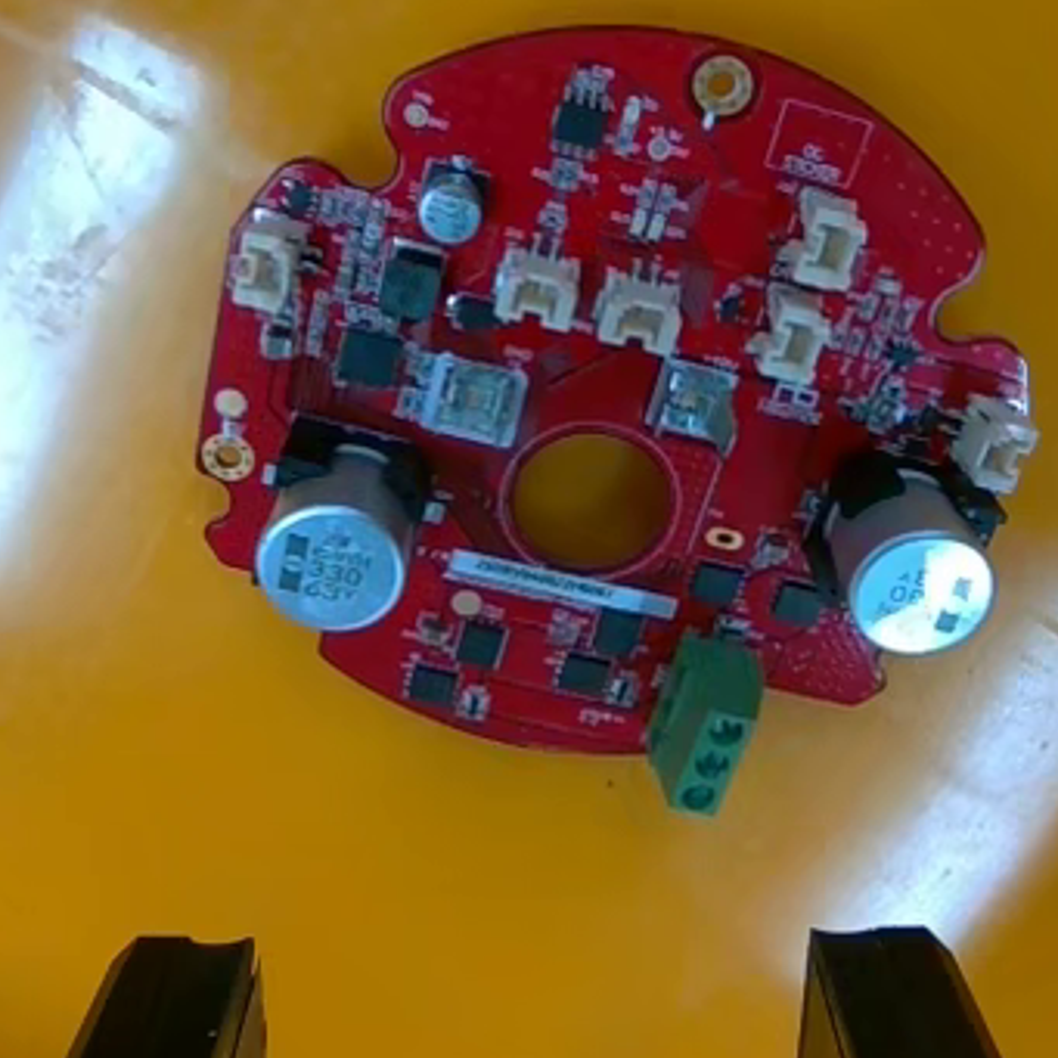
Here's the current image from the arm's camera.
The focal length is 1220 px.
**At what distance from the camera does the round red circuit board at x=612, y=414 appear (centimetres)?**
13.9

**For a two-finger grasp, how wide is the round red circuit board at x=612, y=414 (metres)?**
0.089

